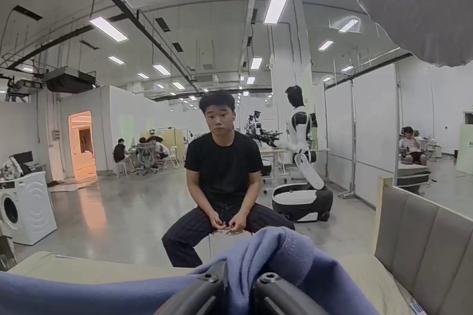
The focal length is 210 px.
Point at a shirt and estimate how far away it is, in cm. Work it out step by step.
Pixel: (225, 168)
Edge pixels: (205, 134), (245, 192)
Apparent size = √((245 − 205)² + (192 − 134)²) = 70 px
Physical size ≈ 44.9 cm
Depth = focal length × physical size ÷ apparent size = 210 × 44.9 ÷ 70 = 134.7 cm
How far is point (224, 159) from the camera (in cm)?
130.6
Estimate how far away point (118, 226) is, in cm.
256.1
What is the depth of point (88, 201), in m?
3.620
